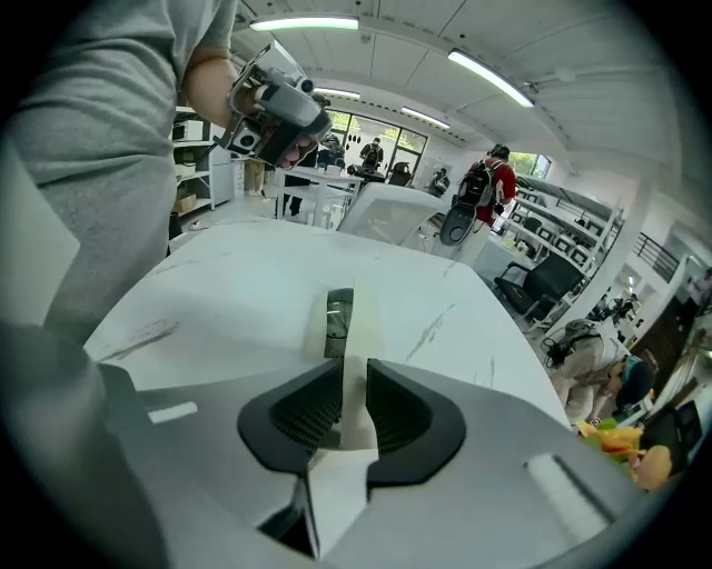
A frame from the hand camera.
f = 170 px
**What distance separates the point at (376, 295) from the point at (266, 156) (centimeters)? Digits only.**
26

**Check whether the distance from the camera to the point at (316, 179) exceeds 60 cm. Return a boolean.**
true

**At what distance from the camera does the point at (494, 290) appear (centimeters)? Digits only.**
188

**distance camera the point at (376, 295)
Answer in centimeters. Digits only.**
27

